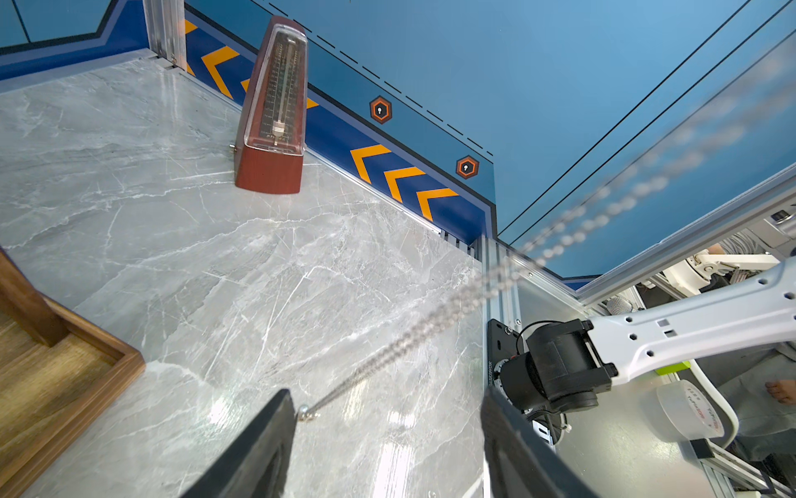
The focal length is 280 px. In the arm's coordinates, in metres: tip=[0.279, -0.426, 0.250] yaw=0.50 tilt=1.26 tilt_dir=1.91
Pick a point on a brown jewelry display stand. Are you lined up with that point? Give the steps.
Brown jewelry display stand: at (67, 367)
Where the gripper would land, going straight down: (276, 476)
Error right in the image ≈ -0.181 m
Error up in the image ≈ 0.058 m
Image right, in the arm's axes = (cos(yaw), sin(yaw)) = (cos(0.50), sin(0.50)) = (0.878, 0.479)
Image up, in the arm's axes = (-sin(yaw), cos(yaw)) = (-0.479, 0.878)
Move = error right × image right + error up × image up = -0.181 × (0.878, 0.479) + 0.058 × (-0.479, 0.878) = (-0.187, -0.036) m
Goal = tip + move = (0.279, -0.426) + (-0.187, -0.036) = (0.092, -0.462) m
Length of the move = √((-0.187)² + (-0.036)²) = 0.190 m
Lined up (within 0.02 m)? 0.190 ≥ 0.02, so no
